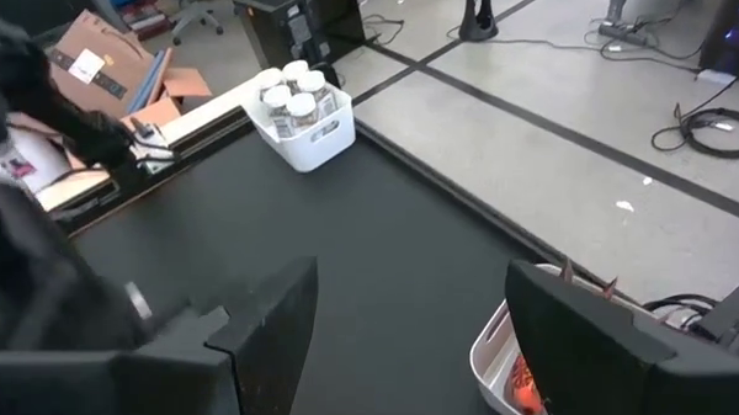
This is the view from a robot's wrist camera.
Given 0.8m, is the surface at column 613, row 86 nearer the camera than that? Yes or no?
No
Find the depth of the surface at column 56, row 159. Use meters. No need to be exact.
2.09m
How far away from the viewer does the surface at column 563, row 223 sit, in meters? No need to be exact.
1.50m
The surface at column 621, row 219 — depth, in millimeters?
1454mm
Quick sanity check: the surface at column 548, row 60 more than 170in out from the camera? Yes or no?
No
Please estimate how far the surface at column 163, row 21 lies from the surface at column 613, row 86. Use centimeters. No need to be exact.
378cm
